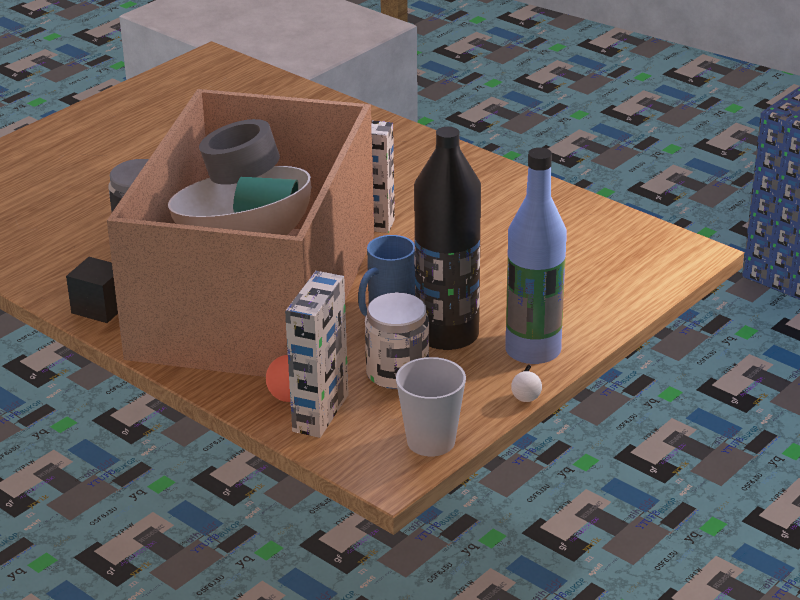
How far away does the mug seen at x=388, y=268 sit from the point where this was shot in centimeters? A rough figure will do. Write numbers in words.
two hundred thirty-eight centimetres
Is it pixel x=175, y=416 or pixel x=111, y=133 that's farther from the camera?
pixel x=175, y=416
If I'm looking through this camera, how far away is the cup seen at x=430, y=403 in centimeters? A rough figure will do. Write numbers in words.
two hundred thirteen centimetres
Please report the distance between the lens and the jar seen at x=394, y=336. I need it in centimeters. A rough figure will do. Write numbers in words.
two hundred twenty-six centimetres
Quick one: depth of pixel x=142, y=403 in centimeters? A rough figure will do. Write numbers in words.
three hundred sixty-six centimetres
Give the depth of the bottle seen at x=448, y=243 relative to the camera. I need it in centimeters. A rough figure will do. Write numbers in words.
two hundred twenty-nine centimetres
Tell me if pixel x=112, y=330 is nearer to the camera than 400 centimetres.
yes
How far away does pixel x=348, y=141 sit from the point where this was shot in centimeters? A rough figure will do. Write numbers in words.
two hundred forty-two centimetres
